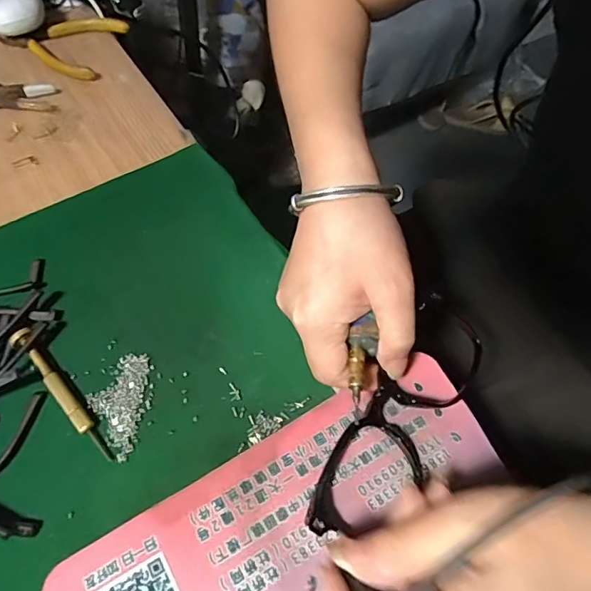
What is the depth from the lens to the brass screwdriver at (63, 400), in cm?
27.6
